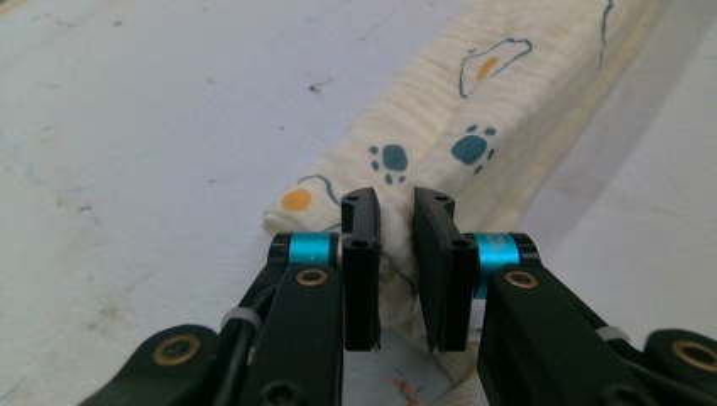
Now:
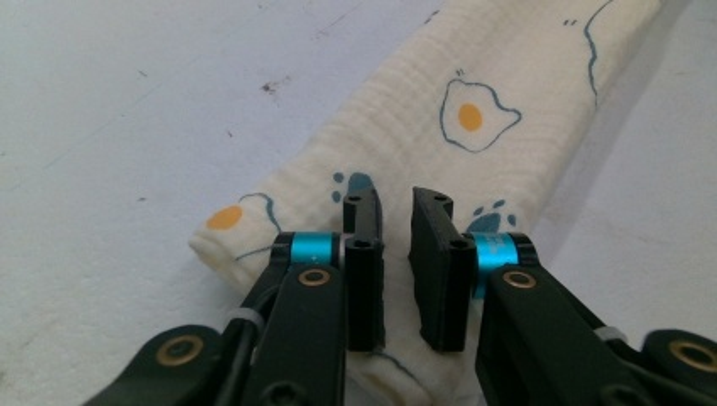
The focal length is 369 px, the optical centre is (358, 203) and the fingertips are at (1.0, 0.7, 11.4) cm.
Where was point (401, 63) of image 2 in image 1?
[418, 59]
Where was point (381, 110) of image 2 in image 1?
[405, 98]
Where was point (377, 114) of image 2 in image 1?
[403, 101]
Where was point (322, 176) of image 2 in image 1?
[360, 151]
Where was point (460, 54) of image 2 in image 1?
[470, 39]
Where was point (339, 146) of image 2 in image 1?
[372, 126]
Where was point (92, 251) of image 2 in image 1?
[175, 221]
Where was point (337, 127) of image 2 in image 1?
[369, 113]
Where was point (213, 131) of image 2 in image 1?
[269, 125]
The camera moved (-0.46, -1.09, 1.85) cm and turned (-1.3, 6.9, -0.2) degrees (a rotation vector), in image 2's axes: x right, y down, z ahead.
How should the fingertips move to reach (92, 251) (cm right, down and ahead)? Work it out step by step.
In image 1: (175, 221)
Lens distortion: small
Without the rotation = (175, 221) rotated by (1.3, -6.9, 0.2) degrees = (116, 213)
Shift in y = 213 - 251 = -38 px
Pixels from centre = 213 - 203 = 10 px
Depth = (focal length * move down - pixels from centre * move ahead) / shift = (369 * (-1.09) - 10 * 1.85) / (-38) = (-402.21 - 18.5) / (-38) = -420.71 / (-38) = 11.1 cm
Right of the camera = (x - centre x) * depth / focal length = (92 - 358) * 11.1 / 369 = -8.0 cm
Down from the camera = (y - centre y) * depth / focal length = (251 - 203) * 11.1 / 369 = 1.4 cm
Offset = (right, down, depth) - fingertips = (-8.0, 1.4, 11.1) - (1.0, 0.7, 11.4) = (-9.0, 0.7, -0.3) cm
Between the fingers? no
